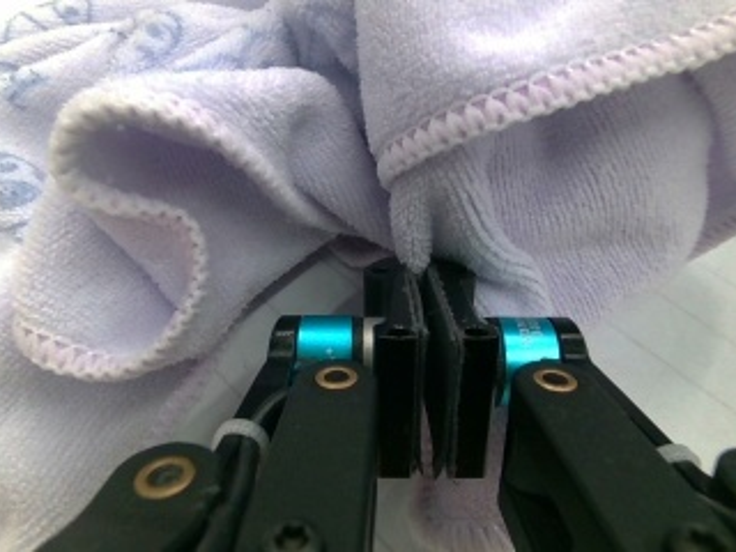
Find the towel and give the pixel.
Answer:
(224, 173)

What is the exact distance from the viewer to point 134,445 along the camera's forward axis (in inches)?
3.43

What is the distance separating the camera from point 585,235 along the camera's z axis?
108 mm

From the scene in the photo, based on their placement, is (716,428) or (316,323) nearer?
(316,323)

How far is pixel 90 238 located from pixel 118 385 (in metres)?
0.03

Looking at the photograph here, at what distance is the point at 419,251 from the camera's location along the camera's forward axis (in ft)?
0.32

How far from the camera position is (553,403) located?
6.6 centimetres

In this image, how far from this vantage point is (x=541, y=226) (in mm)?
99

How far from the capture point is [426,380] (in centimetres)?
8.4

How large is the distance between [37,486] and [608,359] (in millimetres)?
119

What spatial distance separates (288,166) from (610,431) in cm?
7.8

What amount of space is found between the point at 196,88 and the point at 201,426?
2.37 inches

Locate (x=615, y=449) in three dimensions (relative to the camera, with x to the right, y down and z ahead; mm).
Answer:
(29, 20, 58)

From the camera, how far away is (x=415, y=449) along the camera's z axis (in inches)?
3.21

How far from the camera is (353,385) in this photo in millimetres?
69

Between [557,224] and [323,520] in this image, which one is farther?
[557,224]

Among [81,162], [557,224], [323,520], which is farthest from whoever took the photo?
[557,224]

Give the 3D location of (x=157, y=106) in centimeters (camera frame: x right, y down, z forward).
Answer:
(-3.1, -2.5, 7.4)
